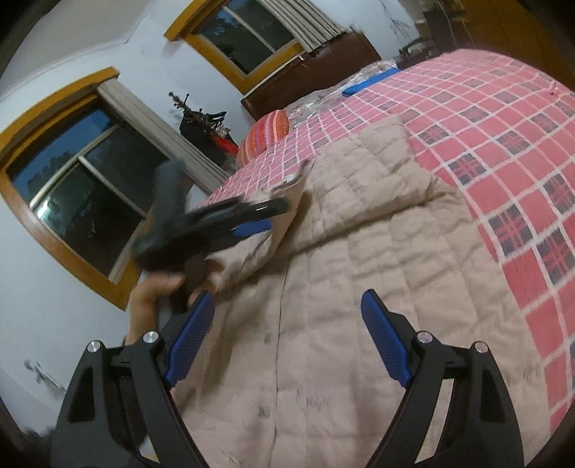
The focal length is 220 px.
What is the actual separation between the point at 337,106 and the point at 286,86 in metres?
2.23

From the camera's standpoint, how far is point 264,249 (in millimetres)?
325

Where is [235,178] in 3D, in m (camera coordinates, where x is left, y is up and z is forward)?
(0.231, 0.248, 0.899)

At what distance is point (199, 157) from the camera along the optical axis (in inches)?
83.66

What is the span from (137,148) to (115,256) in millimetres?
1158

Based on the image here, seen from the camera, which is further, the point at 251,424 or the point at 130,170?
the point at 130,170

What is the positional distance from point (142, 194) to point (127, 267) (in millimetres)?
748

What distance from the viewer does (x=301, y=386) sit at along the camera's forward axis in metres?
0.19

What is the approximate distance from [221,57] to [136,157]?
5.762 ft

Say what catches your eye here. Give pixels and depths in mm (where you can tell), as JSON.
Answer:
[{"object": "coat", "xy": [359, 270], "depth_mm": 229}, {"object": "bed", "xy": [521, 173]}]

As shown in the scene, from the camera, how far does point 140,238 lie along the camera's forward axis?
0.581ft

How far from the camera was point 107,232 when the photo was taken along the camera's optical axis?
1.37 meters

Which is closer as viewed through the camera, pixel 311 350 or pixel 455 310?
pixel 455 310

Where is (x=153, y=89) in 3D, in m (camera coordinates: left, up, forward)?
(1.591, 1.709, 1.784)

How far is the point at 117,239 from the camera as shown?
1.42 metres

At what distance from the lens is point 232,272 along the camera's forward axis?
36.5cm

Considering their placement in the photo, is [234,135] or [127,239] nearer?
[127,239]

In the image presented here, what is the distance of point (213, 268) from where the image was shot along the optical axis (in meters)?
0.23
